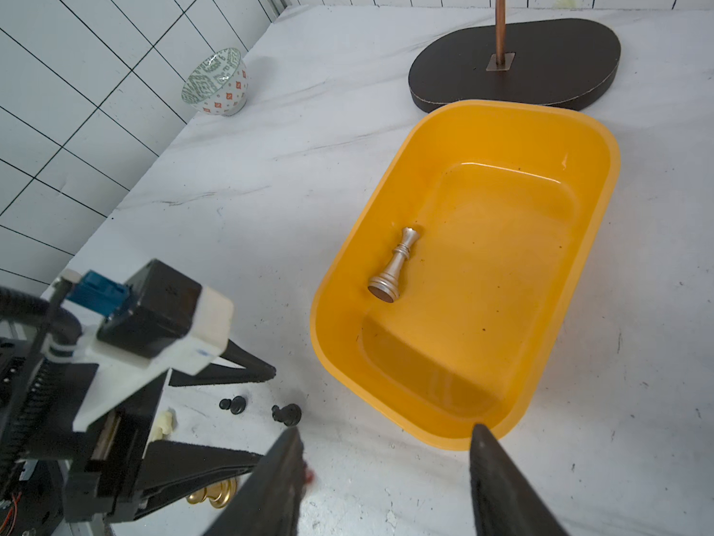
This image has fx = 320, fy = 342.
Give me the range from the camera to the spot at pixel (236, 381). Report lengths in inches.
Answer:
Roughly 10.6 in from the viewpoint.
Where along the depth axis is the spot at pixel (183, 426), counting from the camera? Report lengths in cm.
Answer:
Its depth is about 34.5 cm.
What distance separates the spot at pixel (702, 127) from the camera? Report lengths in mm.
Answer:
245 mm, roughly.
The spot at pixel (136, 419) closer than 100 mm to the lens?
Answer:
No.
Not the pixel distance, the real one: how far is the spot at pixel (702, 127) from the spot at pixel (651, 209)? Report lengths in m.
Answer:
I get 0.086 m.
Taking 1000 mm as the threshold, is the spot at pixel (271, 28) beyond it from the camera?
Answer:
No.
